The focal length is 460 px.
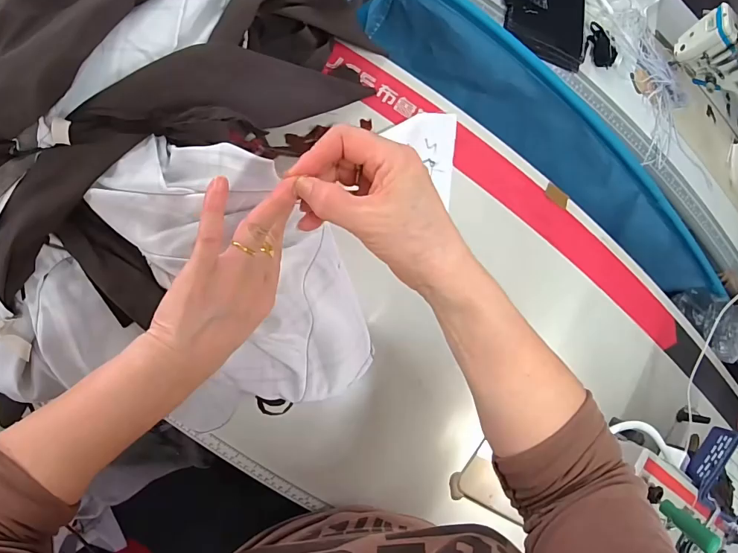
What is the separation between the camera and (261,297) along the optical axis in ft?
1.005

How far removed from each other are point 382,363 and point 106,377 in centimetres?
34.7

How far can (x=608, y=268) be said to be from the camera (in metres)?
0.633

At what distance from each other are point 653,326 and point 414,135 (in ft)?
1.632

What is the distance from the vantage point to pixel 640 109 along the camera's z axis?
69.2 cm

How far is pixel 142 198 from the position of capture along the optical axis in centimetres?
32.6

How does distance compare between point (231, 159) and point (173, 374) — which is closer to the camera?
point (173, 374)

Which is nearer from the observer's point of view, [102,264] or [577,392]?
[577,392]

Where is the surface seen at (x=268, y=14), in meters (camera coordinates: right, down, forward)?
(-0.104, -0.303, 0.460)

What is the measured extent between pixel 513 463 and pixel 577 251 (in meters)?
0.407

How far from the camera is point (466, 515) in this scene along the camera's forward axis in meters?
0.543

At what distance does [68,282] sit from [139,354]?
13.4 cm

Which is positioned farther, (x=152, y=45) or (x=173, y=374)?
(x=152, y=45)

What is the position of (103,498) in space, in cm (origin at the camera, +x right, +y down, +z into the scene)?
(-40.0, 37.4, 58.6)

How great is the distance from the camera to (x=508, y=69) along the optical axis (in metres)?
0.691

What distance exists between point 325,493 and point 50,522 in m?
0.349

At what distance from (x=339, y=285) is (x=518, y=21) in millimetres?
523

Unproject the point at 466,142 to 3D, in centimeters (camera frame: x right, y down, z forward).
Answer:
(13.3, -17.1, 58.0)

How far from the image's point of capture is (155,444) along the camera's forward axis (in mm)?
666

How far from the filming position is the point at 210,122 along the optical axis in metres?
0.371

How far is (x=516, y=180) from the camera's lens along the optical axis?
59.6 centimetres
